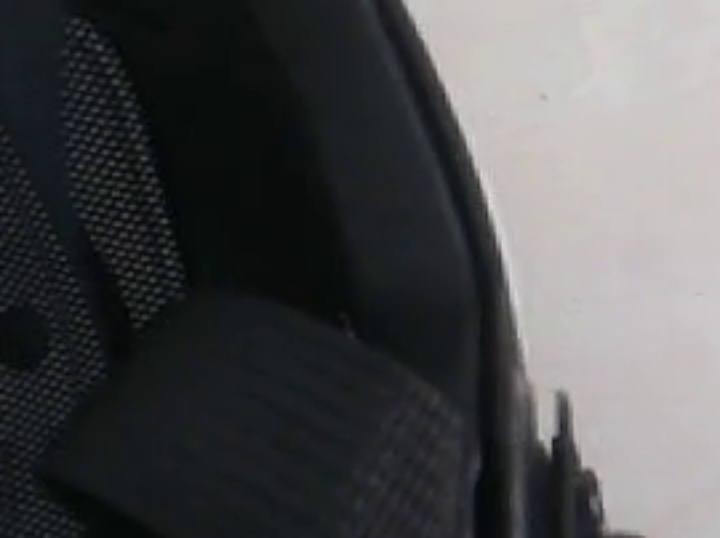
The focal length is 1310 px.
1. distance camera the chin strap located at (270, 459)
Roughly 106 mm.
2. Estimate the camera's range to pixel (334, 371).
It's about 110 mm away.
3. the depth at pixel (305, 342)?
It's about 112 mm away.
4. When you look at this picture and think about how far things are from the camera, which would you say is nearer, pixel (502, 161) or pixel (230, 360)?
Pixel (230, 360), I think.
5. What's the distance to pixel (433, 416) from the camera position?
110 mm, roughly.
